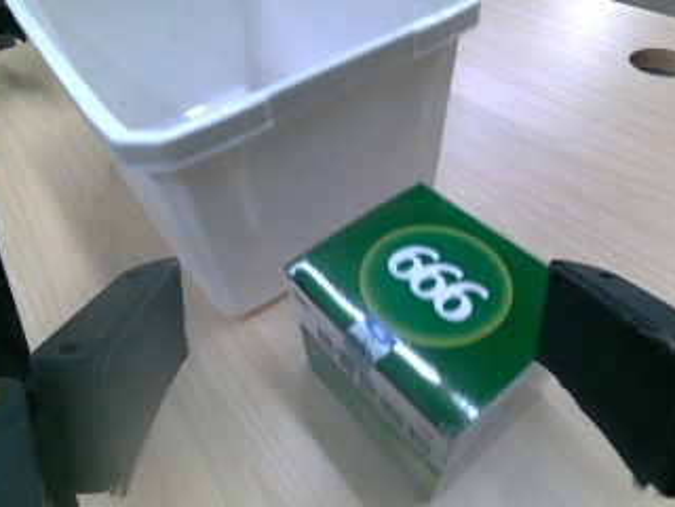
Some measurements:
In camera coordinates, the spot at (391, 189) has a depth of 258 millimetres.
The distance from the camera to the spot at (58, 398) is 63 millimetres.
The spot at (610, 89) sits 378 millimetres from the camera.
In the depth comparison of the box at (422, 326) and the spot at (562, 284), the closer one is the spot at (562, 284).
